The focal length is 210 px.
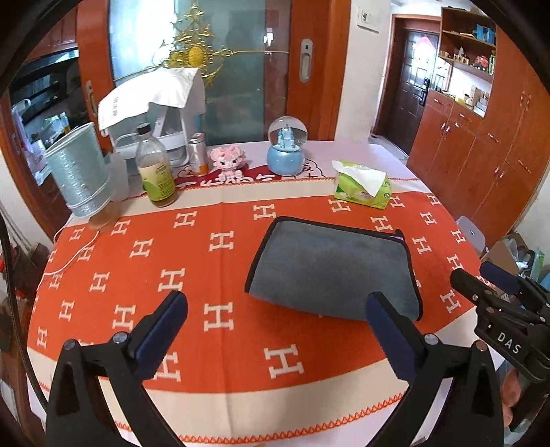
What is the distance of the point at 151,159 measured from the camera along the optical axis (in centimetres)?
37.0

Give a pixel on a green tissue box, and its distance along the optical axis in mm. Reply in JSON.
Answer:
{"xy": [363, 186], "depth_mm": 417}

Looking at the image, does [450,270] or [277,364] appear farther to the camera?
[450,270]

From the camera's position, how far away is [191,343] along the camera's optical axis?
265 millimetres

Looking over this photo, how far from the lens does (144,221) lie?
1.396 ft

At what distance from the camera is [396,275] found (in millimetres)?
333

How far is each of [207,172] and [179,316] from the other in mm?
515

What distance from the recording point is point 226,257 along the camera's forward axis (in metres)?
0.372

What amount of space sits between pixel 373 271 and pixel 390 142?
125.89 inches

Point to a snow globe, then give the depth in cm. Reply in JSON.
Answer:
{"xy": [287, 146], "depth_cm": 50.4}

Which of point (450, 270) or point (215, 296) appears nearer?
point (215, 296)

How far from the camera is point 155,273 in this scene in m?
0.340

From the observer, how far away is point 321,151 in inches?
26.33

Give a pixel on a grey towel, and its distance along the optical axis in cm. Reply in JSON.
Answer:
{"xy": [330, 266], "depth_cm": 35.3}

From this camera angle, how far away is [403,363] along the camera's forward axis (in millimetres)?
63

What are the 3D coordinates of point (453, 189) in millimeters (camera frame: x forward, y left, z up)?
(1399, -1658, 397)

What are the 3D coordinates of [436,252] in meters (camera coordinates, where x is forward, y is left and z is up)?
(0.386, -0.381, -0.046)

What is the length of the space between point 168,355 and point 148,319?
0.241m

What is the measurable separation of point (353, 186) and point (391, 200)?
0.150 m

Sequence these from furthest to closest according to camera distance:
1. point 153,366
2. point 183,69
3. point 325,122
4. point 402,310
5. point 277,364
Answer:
point 325,122 → point 183,69 → point 402,310 → point 277,364 → point 153,366
